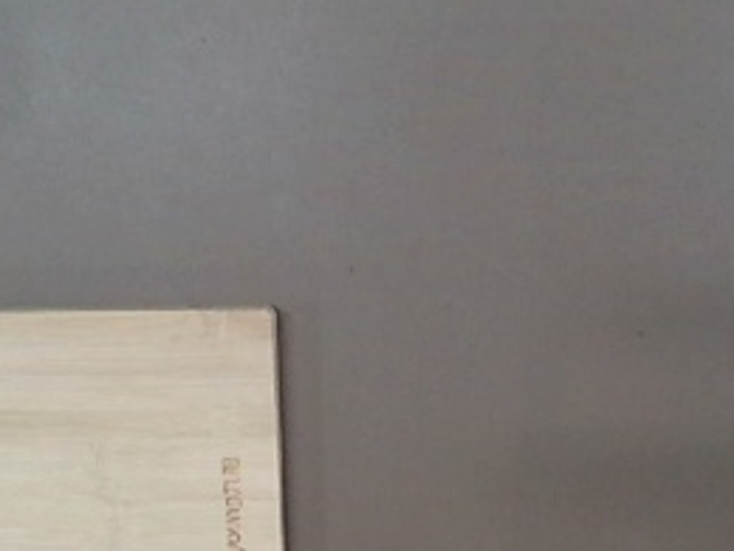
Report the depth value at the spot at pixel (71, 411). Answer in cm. 62 centimetres
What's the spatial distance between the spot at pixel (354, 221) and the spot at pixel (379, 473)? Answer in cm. 14 centimetres
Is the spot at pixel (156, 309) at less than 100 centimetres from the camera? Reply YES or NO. YES
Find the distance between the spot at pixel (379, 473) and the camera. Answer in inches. 25 inches
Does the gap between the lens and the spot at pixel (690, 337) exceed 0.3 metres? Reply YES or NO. YES
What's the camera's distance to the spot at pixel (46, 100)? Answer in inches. 24 inches
